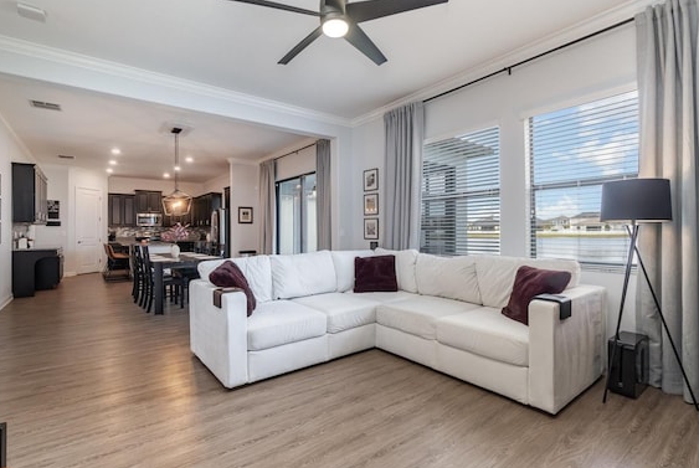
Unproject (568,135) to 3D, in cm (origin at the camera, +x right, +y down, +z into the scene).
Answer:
(203, -91, 326)

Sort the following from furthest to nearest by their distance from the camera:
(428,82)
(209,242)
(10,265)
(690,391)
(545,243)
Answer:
(209,242), (10,265), (428,82), (545,243), (690,391)

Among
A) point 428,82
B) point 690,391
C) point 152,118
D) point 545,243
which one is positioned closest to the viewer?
point 690,391

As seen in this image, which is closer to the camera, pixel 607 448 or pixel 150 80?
pixel 607 448

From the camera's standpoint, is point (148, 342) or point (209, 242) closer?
point (148, 342)

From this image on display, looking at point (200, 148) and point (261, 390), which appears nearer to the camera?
point (261, 390)

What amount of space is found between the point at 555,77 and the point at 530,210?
126cm

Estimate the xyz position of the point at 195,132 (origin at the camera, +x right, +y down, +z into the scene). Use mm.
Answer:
(-2593, -1721, 6024)

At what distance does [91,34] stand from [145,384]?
3.05m

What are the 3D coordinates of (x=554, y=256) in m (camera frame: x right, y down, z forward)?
(1.97, 0.21, 3.38)

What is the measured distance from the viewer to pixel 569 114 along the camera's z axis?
3.24 metres

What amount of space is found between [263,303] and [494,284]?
2173 mm

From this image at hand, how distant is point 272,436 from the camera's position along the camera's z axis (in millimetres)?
2079

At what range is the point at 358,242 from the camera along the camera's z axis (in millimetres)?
5714

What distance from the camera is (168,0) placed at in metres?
2.74

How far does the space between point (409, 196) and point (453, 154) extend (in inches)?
29.8

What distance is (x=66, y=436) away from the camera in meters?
2.10

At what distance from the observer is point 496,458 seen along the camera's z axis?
185cm

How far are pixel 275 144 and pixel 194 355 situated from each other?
466 cm

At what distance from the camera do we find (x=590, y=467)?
5.80ft

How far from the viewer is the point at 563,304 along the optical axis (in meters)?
2.28

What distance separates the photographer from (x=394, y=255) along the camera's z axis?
4271 mm

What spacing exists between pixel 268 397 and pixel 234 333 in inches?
21.0
